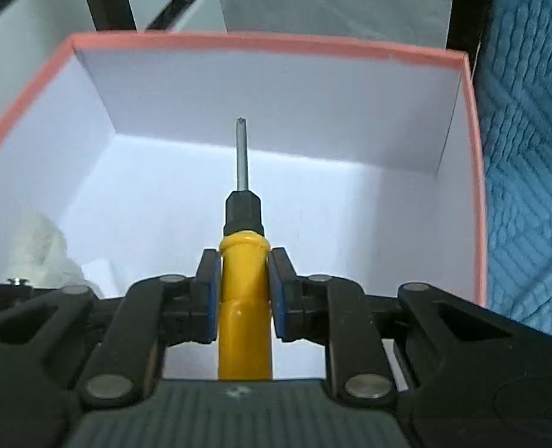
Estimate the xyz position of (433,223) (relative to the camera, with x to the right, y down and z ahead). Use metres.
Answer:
(0.117, 0.002, 0.317)

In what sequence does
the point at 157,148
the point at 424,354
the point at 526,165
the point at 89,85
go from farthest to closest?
the point at 157,148 > the point at 89,85 > the point at 526,165 > the point at 424,354

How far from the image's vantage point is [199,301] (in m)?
0.10

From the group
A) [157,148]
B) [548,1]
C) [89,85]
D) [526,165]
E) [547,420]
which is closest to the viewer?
[547,420]

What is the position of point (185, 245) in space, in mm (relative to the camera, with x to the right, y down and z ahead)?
(-68, 17, 332)

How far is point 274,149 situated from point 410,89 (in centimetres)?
12.9

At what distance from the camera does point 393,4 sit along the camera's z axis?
3.785 feet

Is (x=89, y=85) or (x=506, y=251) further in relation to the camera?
(x=89, y=85)

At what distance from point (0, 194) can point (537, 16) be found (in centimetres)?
37.9

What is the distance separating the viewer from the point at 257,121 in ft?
1.13

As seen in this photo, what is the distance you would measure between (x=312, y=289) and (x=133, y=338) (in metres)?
0.05

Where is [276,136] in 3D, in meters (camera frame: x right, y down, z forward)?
(0.000, -0.071, 0.353)

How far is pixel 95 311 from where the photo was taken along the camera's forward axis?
0.09 m

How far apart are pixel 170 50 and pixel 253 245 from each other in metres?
0.21

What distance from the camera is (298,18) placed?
1157mm

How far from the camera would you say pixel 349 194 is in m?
0.34

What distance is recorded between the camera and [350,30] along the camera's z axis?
1.11m

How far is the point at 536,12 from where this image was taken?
8.35 inches

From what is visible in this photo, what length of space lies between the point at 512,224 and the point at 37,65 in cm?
53.8

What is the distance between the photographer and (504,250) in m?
0.30

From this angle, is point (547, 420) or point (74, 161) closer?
point (547, 420)

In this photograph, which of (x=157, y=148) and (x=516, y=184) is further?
(x=157, y=148)

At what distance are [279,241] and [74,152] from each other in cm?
19.1
